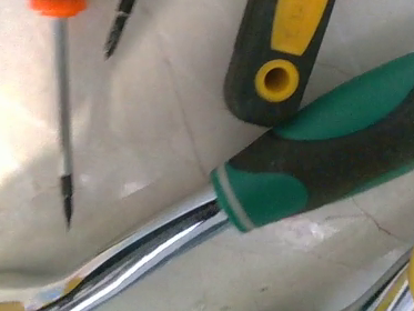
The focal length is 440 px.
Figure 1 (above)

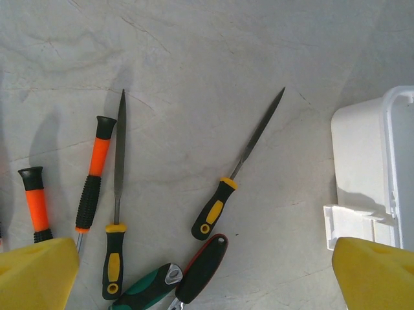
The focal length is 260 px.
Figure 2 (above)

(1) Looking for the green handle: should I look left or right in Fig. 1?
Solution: Right.
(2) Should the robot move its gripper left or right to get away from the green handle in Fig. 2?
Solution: Right.
